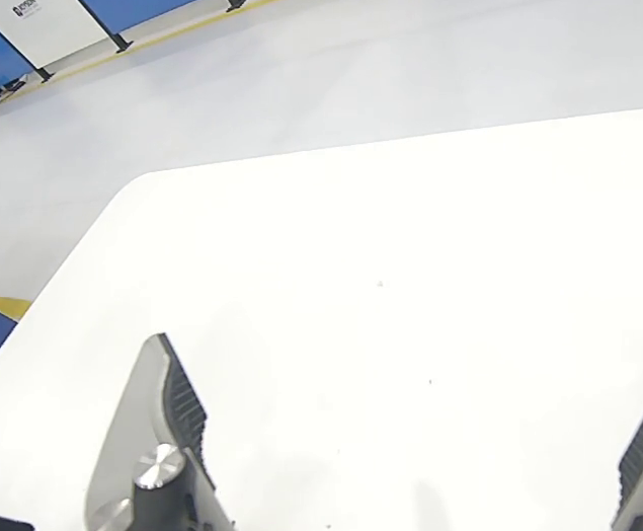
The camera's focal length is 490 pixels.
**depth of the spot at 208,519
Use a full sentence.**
The depth of the spot at 208,519 is 3.3 inches.

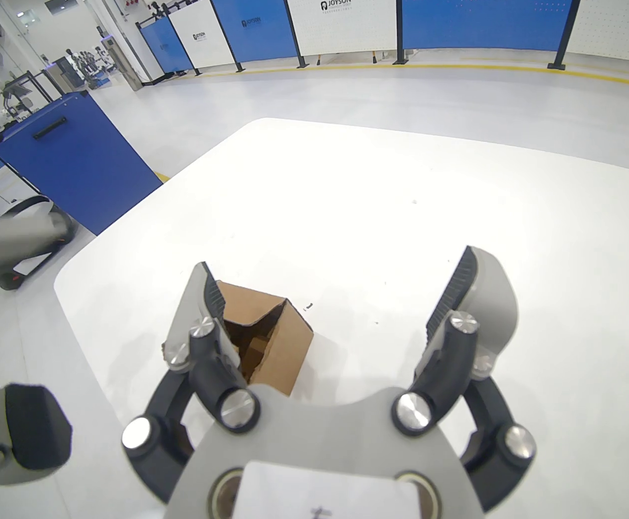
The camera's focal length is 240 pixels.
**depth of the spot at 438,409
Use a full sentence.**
The depth of the spot at 438,409 is 2.4 inches.

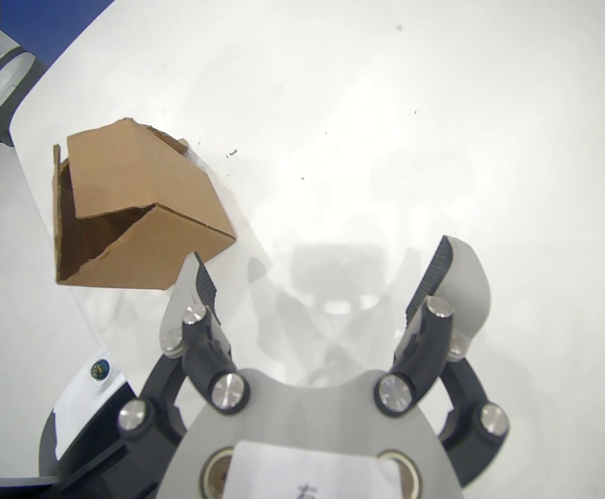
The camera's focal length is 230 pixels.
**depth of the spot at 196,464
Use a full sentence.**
The depth of the spot at 196,464 is 1.8 inches.

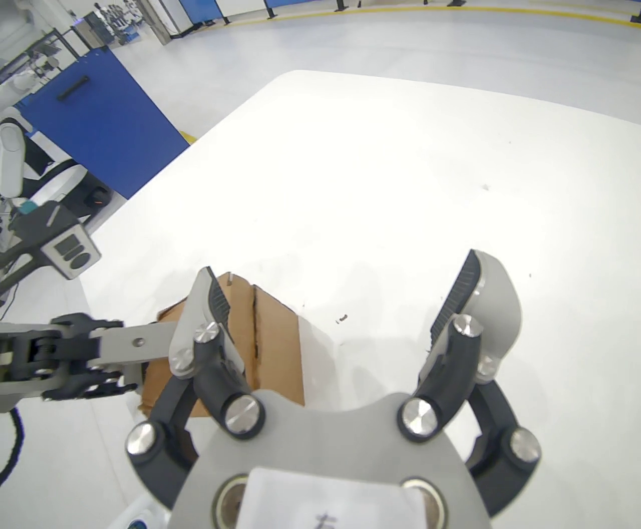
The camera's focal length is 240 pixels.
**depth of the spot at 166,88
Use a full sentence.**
The depth of the spot at 166,88 is 123.4 inches.

